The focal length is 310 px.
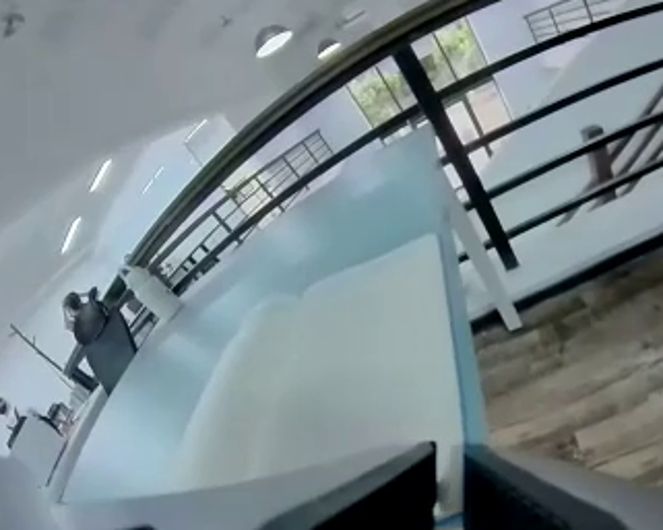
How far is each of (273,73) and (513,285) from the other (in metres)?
6.381

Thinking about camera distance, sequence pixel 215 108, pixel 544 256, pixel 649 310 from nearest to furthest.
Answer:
pixel 649 310, pixel 544 256, pixel 215 108

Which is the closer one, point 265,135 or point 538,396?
point 538,396

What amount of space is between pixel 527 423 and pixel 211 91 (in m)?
6.051

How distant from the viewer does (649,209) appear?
29.96 inches

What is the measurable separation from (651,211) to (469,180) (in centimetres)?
73.2

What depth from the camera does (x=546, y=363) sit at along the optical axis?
0.794 m

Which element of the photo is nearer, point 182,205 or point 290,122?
point 290,122

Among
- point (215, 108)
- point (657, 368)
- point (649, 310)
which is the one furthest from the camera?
point (215, 108)

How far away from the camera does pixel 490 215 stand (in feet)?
3.173

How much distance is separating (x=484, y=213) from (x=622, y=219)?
1.862 ft

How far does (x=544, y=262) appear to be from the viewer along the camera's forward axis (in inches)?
38.52

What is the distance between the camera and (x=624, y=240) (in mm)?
775

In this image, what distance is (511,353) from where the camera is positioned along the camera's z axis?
920 mm

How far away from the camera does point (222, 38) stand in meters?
4.926

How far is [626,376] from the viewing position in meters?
0.568

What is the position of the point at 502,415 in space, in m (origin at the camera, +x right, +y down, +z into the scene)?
(0.498, 0.468, 0.790)

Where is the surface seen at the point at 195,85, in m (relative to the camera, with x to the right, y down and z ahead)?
(-2.253, -2.740, 4.784)

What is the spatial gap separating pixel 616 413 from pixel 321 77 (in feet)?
3.979

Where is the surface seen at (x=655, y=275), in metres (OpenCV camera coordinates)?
(1.053, 0.009, 0.673)

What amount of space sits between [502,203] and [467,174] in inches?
8.36

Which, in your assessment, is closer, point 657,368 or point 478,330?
point 657,368

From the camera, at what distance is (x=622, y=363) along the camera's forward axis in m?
0.600
